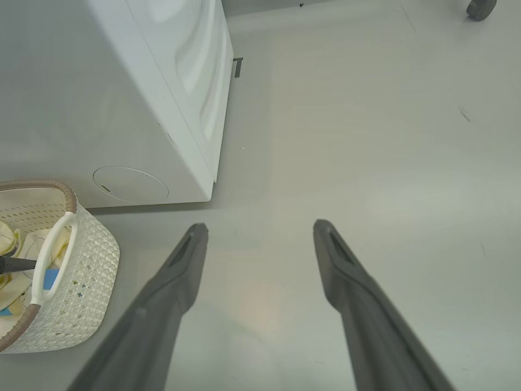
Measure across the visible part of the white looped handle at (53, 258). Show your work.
Physical span ≈ 10.5 cm
Edges: (38, 304), (69, 212)
Span in the image = √((69 − 38)² + (304 − 212)²) = 97 px
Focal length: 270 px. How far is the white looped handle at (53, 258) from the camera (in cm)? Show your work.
Depth = focal length × physical span / span in the image = 270 × 10.5 / 97 = 29.2 cm
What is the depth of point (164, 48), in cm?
30.0
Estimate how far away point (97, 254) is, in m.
0.376
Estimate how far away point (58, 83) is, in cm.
24.9
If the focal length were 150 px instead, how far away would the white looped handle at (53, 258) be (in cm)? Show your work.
Depth = focal length × physical span / span in the image = 150 × 10.5 / 97 = 16.2 cm
